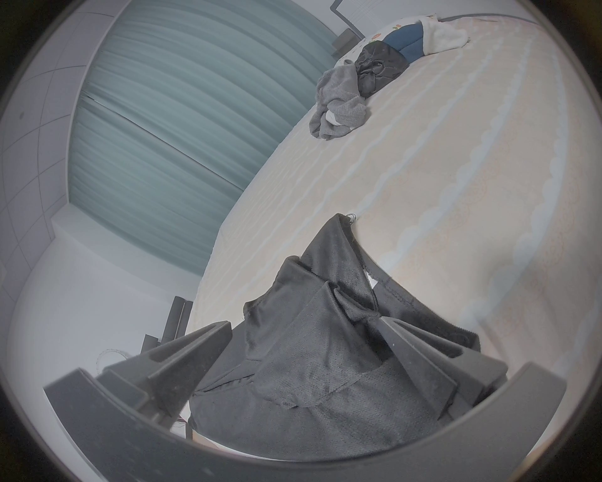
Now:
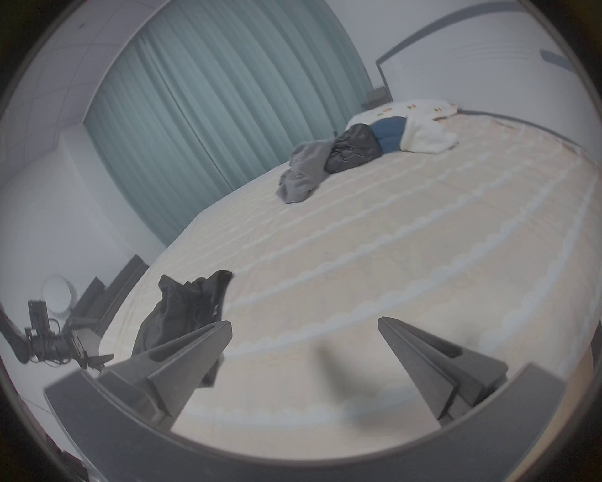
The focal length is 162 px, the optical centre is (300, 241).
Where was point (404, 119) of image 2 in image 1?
[419, 23]
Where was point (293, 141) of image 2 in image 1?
[285, 117]
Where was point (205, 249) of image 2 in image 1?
[259, 237]
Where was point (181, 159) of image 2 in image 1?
[180, 185]
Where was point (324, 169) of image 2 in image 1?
[360, 93]
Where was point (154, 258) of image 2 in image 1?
[196, 287]
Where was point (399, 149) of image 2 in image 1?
[422, 54]
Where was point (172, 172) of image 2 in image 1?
[177, 202]
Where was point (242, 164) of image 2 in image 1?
[244, 162]
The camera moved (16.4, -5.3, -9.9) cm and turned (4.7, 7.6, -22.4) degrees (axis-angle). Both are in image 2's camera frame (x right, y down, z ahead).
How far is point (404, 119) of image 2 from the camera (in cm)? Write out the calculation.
In image 1: (419, 23)
Lens distortion: too large to triangulate
Estimated depth ≈ 31.1 cm
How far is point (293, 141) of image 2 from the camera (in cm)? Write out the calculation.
In image 1: (285, 117)
Lens distortion: too large to triangulate
Estimated depth ≈ 138.4 cm
